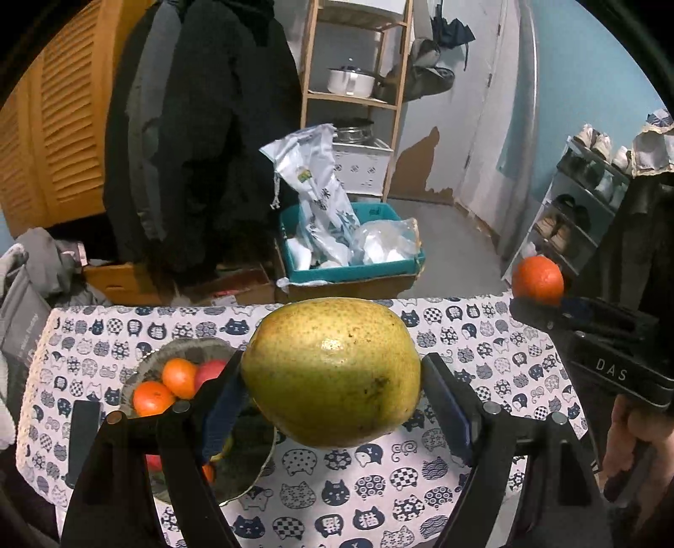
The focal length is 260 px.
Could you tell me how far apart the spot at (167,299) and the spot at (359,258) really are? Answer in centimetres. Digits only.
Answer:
70.1
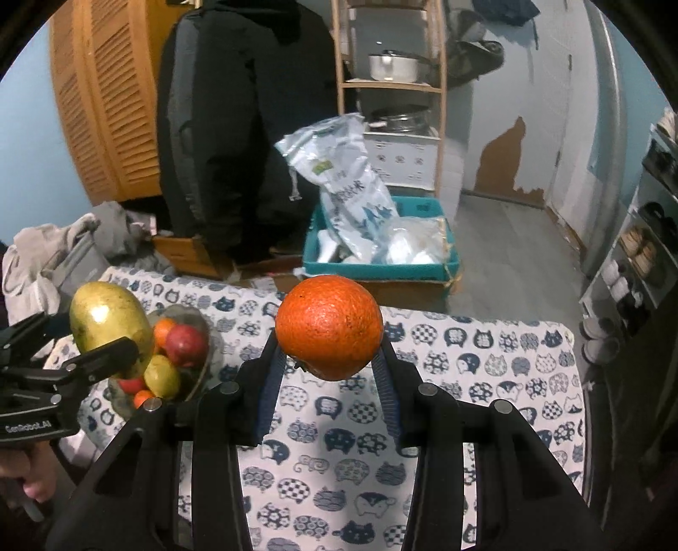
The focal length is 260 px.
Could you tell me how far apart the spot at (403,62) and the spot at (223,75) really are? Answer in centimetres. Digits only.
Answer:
46.6
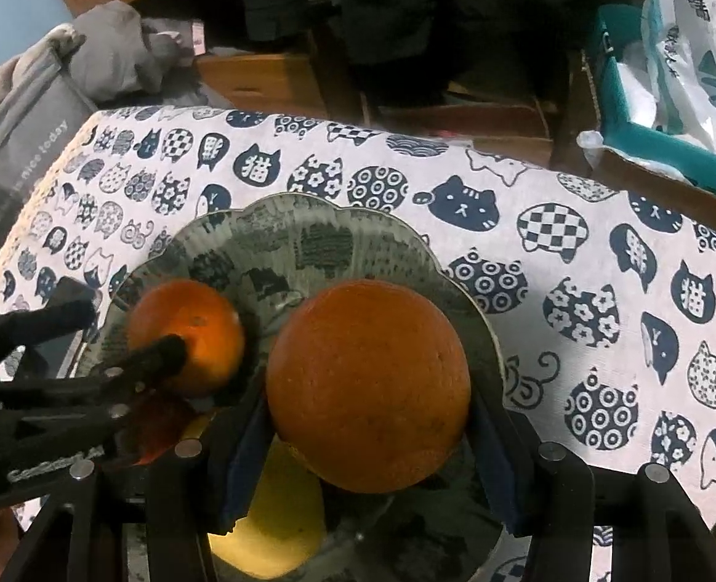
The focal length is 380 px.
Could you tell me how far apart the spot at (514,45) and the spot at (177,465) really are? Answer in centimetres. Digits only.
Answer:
54.1
